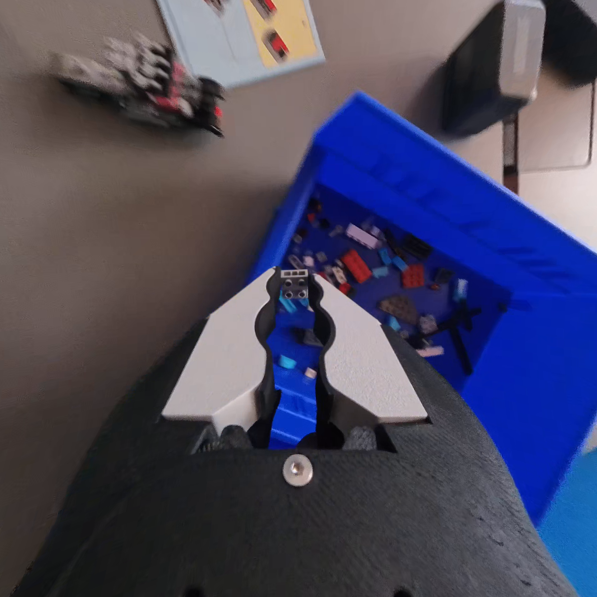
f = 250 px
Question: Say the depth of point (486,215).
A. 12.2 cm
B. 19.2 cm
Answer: B

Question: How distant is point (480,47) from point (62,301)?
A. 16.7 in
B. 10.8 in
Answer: A

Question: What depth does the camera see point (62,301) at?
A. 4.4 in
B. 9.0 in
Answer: B

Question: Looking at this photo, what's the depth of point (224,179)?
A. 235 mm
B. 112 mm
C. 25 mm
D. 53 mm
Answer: A

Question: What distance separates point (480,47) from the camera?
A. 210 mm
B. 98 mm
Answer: A

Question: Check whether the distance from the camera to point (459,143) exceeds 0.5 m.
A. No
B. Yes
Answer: A

